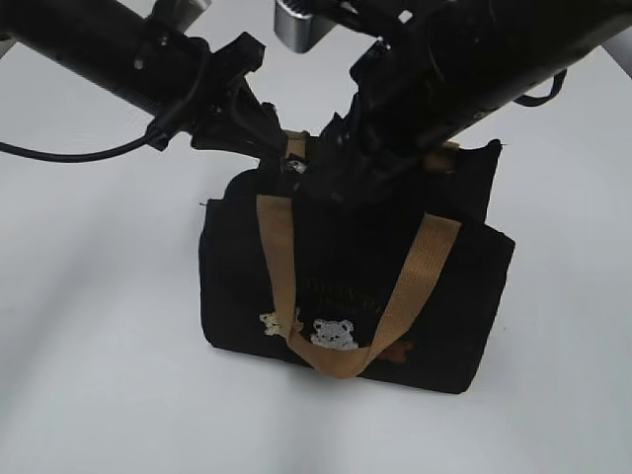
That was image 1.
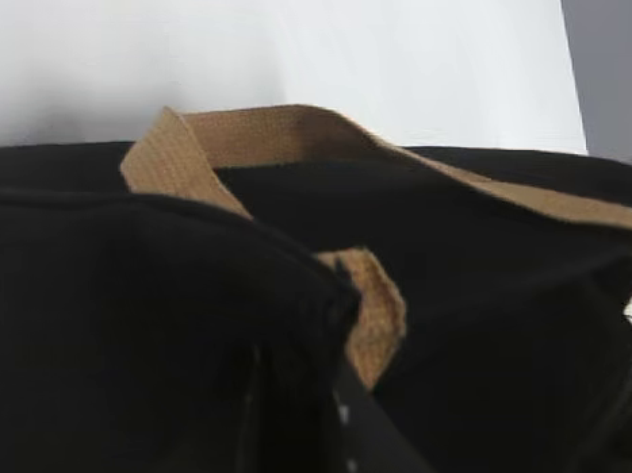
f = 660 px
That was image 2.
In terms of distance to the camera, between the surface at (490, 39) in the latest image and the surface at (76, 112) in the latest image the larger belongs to the surface at (490, 39) in the latest image.
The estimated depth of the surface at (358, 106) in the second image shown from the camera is fifteen inches.
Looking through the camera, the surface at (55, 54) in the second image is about ten inches away.
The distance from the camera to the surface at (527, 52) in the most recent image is twenty inches.
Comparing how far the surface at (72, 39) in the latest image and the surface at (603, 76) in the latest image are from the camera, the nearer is the surface at (72, 39) in the latest image.
